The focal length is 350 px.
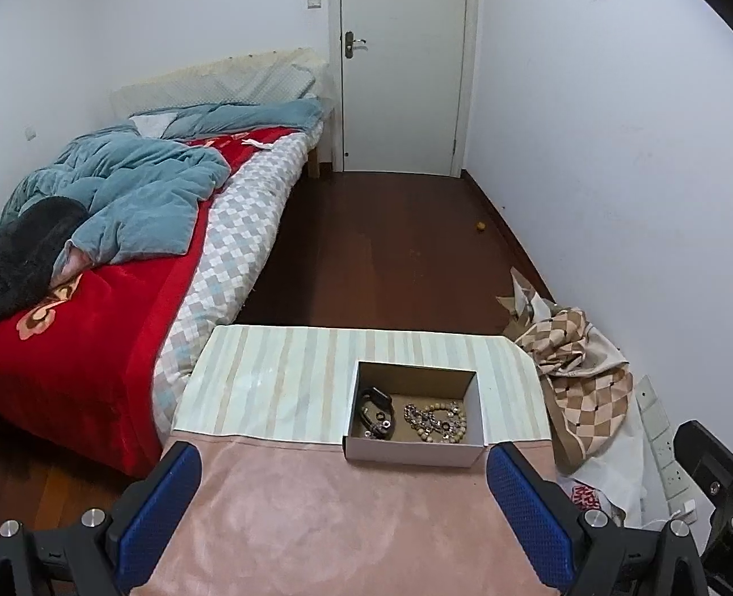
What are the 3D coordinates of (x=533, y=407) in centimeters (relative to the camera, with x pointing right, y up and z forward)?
(27.8, -17.1, 50.5)

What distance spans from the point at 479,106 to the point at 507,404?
2.118 metres

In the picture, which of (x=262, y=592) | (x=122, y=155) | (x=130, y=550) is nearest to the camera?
(x=130, y=550)

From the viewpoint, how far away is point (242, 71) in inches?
69.53

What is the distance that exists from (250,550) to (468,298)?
49.84 inches

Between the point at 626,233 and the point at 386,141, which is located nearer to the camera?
the point at 626,233

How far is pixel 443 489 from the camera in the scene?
40.5 cm

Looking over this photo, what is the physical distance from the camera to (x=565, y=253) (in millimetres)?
1221

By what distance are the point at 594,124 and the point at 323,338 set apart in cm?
116.3

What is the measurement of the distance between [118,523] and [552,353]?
0.975 meters

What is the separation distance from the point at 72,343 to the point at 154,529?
65.3cm

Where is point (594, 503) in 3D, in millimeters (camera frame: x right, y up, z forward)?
(561, -458, 589)

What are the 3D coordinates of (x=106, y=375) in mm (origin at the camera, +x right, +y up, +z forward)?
(-437, -117, 456)

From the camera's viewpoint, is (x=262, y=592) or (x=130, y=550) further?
(x=262, y=592)

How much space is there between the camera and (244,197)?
969 mm

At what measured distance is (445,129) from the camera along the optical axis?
7.282 ft

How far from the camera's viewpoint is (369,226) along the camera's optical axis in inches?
71.37

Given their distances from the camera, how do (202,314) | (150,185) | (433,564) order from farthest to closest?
(150,185) → (202,314) → (433,564)

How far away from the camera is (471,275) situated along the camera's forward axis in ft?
5.052

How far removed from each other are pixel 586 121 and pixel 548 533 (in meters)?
1.370

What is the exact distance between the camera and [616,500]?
1.848ft

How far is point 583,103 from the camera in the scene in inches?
37.35

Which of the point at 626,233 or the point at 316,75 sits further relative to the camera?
the point at 316,75
